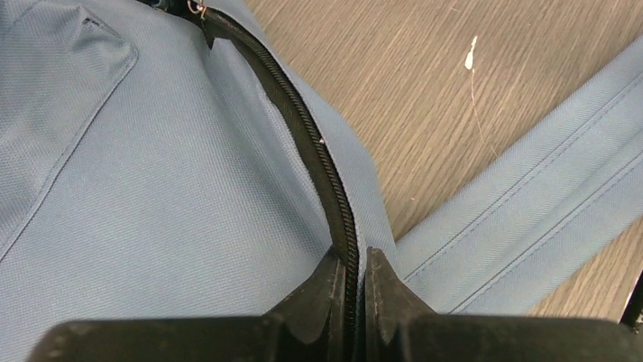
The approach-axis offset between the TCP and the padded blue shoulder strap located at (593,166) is 8.7 cm.
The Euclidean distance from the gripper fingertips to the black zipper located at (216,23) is 13.8 cm.
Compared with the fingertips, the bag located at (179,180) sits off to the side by 8.1 cm to the left.
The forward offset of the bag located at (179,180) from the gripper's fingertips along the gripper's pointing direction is 4.5 cm.
